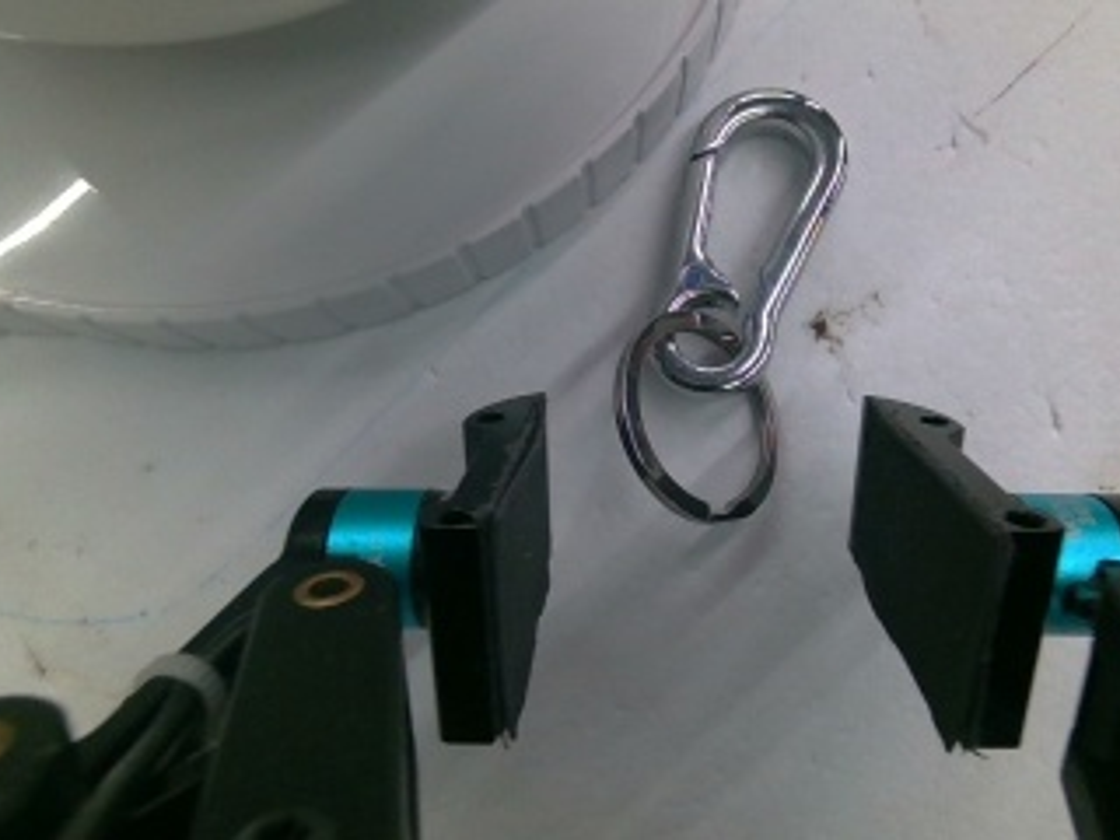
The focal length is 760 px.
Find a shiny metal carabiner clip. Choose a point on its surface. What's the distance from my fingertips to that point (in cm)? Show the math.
Where the fingertips would meet: at (695, 470), depth ~ 11.4 cm
Shiny metal carabiner clip: at (775, 113), depth ~ 11.6 cm
Ahead = object depth - fingertip depth = 11.6 - 11.4 = 0.2 cm
Right of the fingertips ~ 1.3 cm
Down from the fingertips ~ -5.4 cm
Distance = sqrt(ahead**2 + right**2 + down**2) = sqrt(0.2**2 + 1.3**2 + (-5.4)**2) = 5.6 cm
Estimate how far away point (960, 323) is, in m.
0.115
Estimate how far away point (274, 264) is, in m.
0.101
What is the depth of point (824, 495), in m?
0.112
